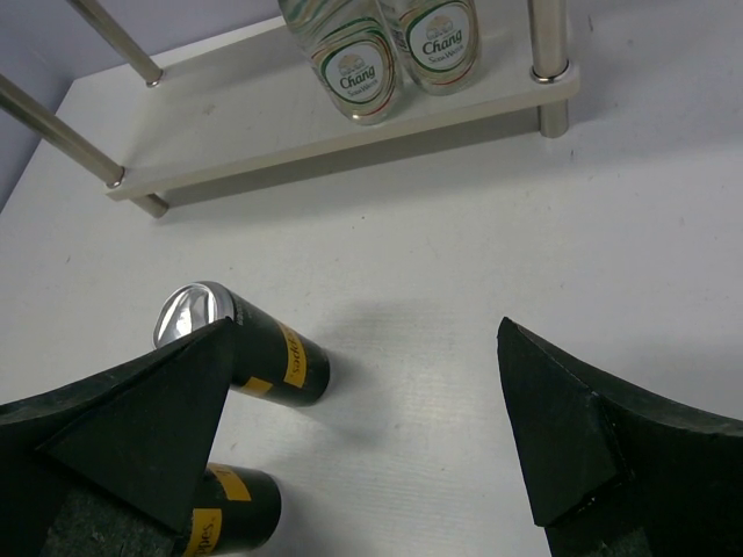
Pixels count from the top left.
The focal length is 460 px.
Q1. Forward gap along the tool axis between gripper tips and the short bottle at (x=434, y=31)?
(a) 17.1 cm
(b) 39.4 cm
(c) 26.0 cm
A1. (c) 26.0 cm

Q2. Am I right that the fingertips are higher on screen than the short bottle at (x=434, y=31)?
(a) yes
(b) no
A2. (b) no

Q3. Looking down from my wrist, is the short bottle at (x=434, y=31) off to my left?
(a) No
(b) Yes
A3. (a) No

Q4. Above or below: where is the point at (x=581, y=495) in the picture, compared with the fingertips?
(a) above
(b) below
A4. (b) below

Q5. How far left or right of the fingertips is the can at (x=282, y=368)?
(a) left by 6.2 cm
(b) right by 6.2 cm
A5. (a) left by 6.2 cm

